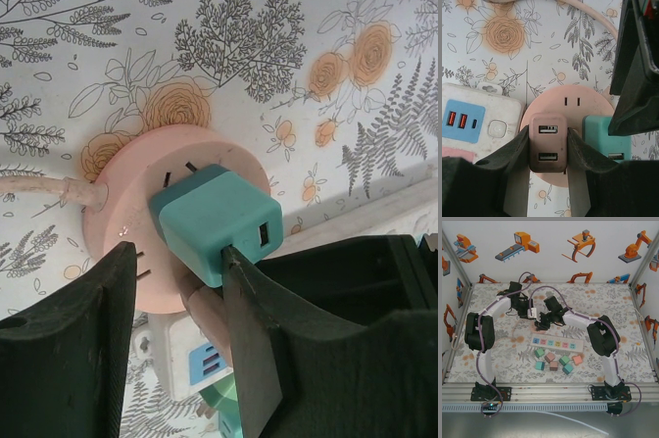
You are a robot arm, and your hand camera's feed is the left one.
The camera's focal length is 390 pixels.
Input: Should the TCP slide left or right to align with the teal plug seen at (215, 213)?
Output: Right.
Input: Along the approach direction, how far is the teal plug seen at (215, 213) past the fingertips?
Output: 1 cm.
